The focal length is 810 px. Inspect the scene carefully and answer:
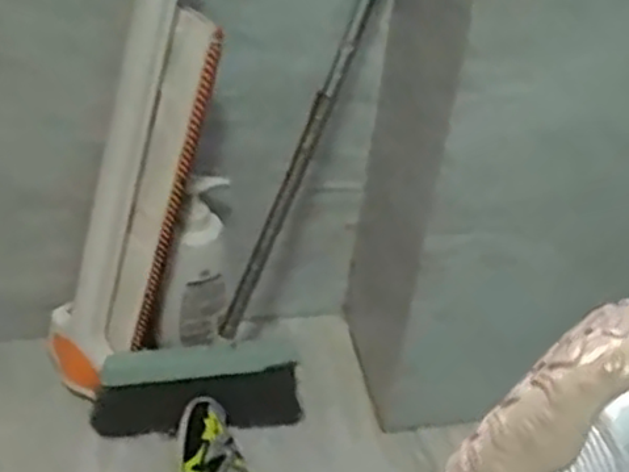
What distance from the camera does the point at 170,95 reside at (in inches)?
31.95

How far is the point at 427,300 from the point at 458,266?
0.165 feet

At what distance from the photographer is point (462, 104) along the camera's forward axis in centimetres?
73.3

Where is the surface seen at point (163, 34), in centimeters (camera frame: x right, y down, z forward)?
(-14.6, -19.4, 77.1)

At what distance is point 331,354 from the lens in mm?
1079

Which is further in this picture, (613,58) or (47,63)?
(47,63)

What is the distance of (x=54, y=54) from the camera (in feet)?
2.827

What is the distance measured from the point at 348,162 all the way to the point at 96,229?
1.040 feet

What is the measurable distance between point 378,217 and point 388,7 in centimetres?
26.4

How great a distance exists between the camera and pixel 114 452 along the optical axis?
37.00 inches

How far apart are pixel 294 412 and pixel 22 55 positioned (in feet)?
1.712

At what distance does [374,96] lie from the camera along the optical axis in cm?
94.6

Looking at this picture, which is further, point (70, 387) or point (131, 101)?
point (70, 387)

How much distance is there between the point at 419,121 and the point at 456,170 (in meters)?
0.091

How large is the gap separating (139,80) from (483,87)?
33.6 cm

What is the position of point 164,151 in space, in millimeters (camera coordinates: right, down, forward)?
(-158, -89, 845)

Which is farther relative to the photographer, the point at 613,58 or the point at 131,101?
the point at 131,101

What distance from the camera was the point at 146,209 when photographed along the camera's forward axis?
34.51 inches

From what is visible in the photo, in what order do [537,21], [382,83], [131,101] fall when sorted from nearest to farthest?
[537,21] < [131,101] < [382,83]

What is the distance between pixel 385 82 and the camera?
921mm

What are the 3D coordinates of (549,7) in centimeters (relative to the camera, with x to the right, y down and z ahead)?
(19.7, -19.2, 68.5)

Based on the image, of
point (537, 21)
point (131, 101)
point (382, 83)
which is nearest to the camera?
point (537, 21)

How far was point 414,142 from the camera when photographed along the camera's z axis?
2.851 ft
